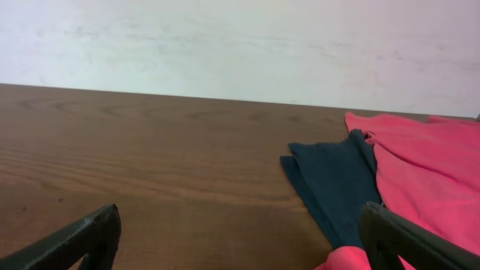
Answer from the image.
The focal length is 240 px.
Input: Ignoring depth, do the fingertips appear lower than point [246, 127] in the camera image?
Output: Yes.
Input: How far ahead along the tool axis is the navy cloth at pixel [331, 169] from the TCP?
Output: 23.8 centimeters.
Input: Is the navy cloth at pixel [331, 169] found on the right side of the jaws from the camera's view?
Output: Yes.
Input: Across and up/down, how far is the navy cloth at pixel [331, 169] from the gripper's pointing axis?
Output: Right 13.8 centimeters, down 12.7 centimeters.
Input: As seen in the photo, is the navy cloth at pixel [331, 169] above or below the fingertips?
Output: Above.
